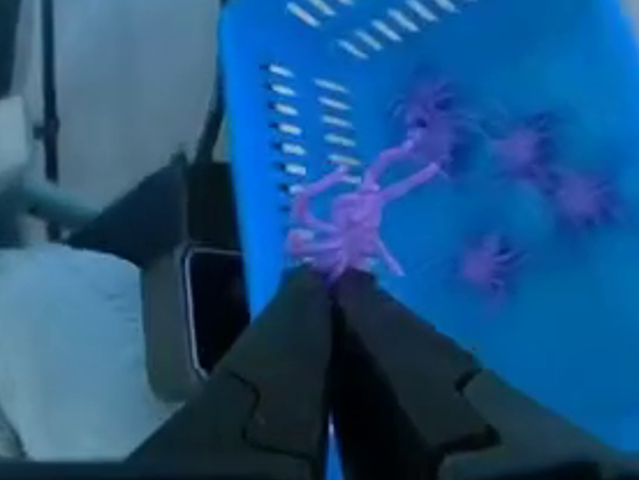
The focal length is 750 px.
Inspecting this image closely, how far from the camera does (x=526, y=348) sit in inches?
8.57

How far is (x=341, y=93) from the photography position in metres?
0.26

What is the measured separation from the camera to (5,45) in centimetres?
218.7

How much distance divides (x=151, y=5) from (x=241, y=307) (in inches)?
67.50

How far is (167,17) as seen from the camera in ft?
5.73

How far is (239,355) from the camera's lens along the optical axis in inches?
3.08

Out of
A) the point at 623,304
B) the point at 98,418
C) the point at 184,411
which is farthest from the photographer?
the point at 98,418

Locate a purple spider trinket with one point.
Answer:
(348, 221)

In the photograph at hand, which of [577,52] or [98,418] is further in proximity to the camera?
[98,418]

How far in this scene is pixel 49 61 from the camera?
83.43 inches

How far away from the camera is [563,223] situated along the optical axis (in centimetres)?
21.5

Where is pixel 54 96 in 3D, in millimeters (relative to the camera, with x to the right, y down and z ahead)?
(-760, -411, 2076)

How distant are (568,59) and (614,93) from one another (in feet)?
0.06

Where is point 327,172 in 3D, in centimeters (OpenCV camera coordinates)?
(0.2, -2.2, 24.3)

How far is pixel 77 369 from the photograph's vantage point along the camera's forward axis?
1.743ft

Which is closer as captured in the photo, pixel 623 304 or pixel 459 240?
pixel 623 304

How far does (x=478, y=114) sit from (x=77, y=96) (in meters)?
1.92
